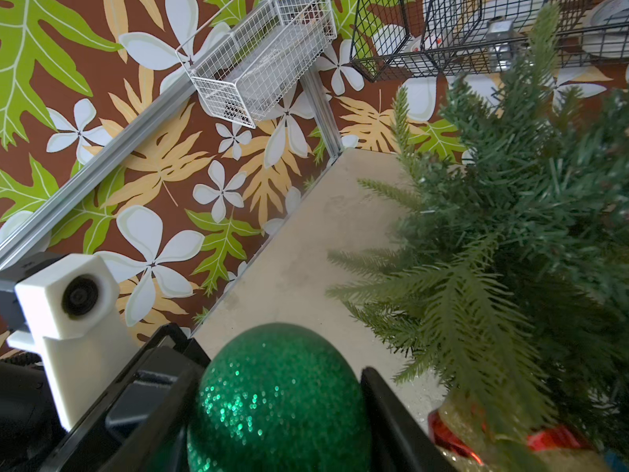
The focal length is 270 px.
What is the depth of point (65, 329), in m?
0.12
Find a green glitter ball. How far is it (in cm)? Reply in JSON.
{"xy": [280, 408], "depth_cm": 6.9}
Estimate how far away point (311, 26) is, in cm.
49.3
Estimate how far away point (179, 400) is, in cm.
7.5
